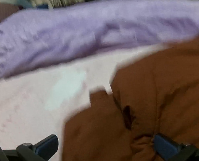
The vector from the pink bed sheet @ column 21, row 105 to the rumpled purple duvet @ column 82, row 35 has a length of twenty-nine centimetres.
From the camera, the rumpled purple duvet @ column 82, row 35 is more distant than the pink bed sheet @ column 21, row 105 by fifteen centimetres.
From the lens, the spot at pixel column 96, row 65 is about forty centimetres away.
